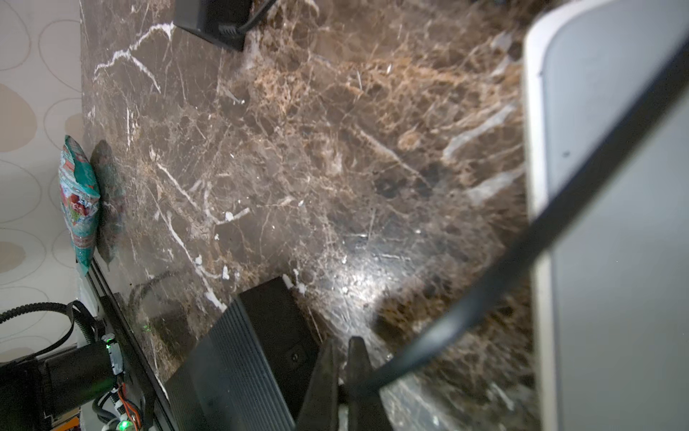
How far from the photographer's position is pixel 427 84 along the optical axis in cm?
8.7

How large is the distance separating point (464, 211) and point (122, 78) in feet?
1.199

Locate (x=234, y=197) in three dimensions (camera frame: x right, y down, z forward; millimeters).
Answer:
(-73, -11, 161)

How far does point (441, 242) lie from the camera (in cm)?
8.8

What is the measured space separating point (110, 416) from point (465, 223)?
0.489 m

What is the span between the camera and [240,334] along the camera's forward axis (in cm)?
11.9

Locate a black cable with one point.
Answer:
(484,295)

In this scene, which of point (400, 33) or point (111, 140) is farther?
point (111, 140)

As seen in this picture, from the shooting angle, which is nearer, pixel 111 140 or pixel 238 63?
pixel 238 63

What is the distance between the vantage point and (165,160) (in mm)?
218

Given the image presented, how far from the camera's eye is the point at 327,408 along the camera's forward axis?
0.061 m

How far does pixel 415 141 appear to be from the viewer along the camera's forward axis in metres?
0.091

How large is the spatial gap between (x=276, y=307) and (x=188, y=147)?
0.478ft

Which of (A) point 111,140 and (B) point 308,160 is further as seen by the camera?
(A) point 111,140

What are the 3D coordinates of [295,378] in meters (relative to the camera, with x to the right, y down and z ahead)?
(-0.023, 0.071, 0.111)

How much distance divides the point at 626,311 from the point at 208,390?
0.188 m

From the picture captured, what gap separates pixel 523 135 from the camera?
0.238 feet

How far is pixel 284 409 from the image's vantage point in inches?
4.08
